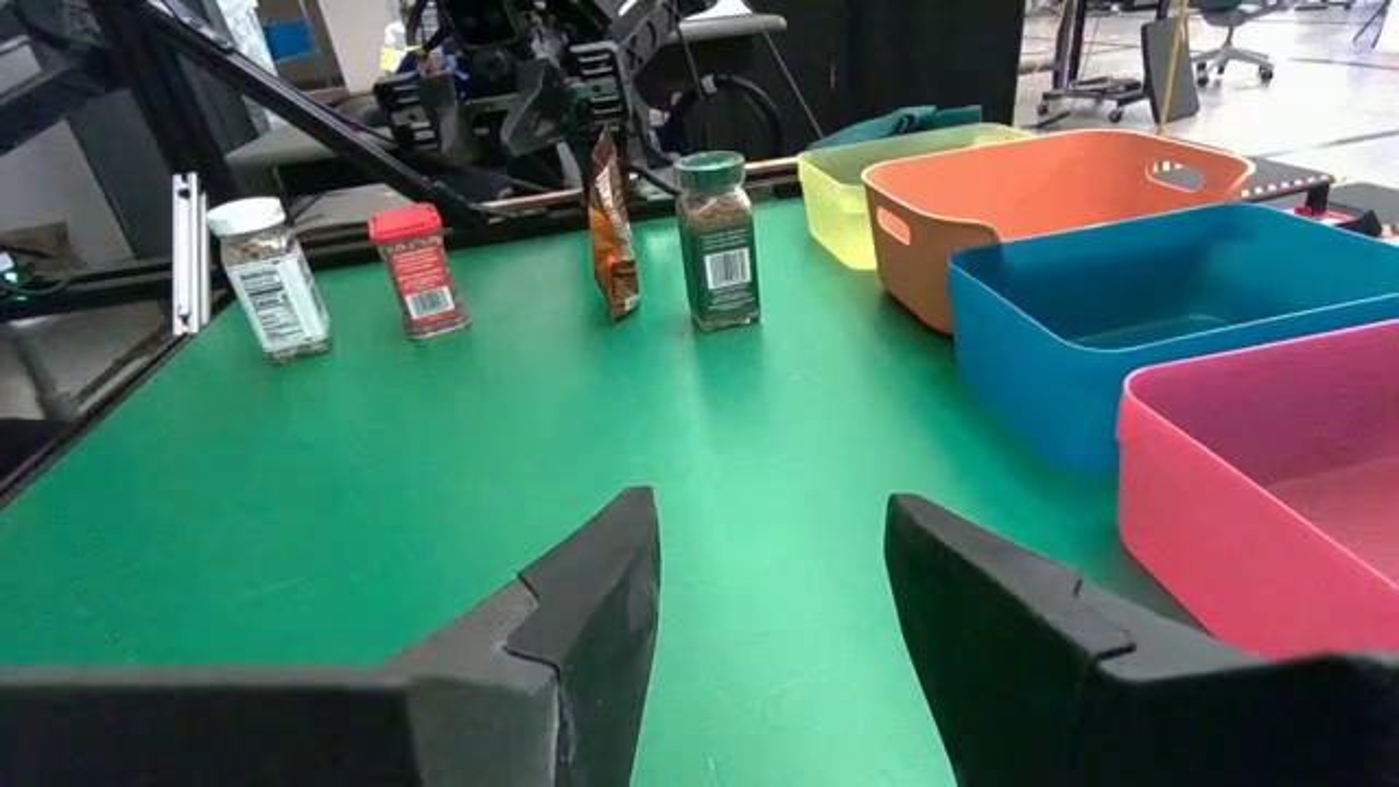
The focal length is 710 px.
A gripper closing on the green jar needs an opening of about 0.046 metres.
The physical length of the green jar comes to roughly 0.110 metres.
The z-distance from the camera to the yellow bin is 0.520 metres.
